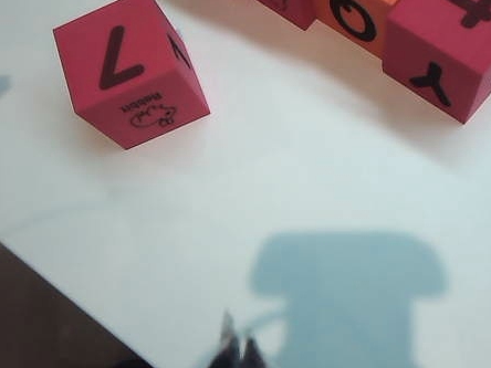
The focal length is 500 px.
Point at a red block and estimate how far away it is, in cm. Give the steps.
Location: (129, 74)
Edges: (99, 9), (155, 136)
Size in the image = sqrt((155 - 99)**2 + (136 - 9)**2) = 139 px
Actual size ~ 6.8 cm
Distance = focal length * actual size / size in the image = 500 * 6.8 / 139 = 24.5 cm
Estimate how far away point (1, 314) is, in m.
1.045
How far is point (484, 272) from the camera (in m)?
0.224
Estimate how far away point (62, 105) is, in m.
0.291
